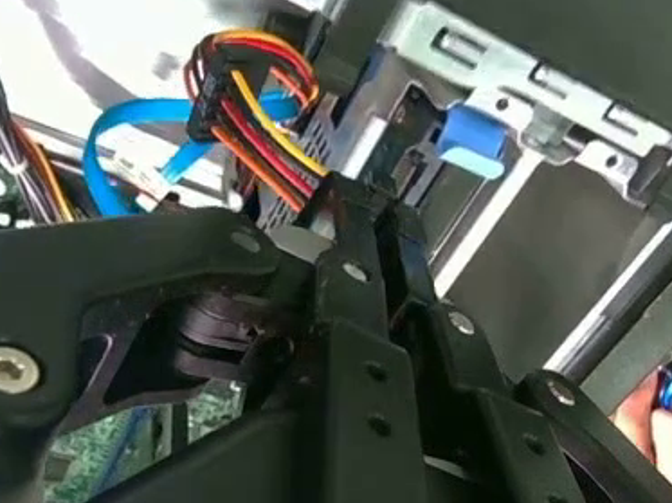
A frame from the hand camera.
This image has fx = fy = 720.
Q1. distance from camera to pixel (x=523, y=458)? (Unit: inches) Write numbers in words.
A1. Four inches

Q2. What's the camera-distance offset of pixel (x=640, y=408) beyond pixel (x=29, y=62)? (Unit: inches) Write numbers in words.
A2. Five inches

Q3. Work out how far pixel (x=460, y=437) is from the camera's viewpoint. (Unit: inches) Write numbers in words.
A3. Four inches

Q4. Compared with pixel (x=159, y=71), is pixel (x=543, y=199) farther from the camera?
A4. No

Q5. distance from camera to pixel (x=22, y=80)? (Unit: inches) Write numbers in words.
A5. Twelve inches

